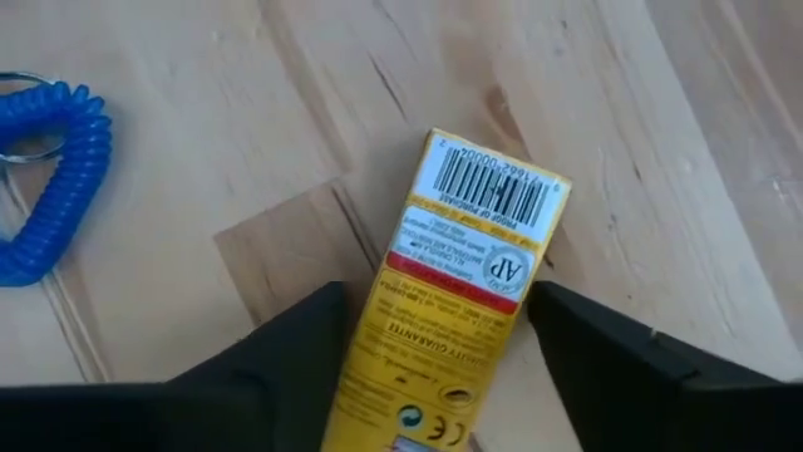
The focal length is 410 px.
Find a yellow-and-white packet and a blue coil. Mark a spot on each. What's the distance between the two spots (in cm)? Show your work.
Yellow-and-white packet: pixel (471, 269), depth ≈ 8.3 cm
Blue coil: pixel (79, 171), depth ≈ 9.2 cm
Difference across the image ≈ 9.0 cm
Depth difference = 9.2 - 8.3 = 0.9 cm
Straight-line distance = √(difference across the image² + depth difference²) = √(9.0² + 0.9²) = 9.0 cm
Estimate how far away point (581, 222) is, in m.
0.095
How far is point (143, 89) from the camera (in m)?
0.093
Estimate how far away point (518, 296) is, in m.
0.084
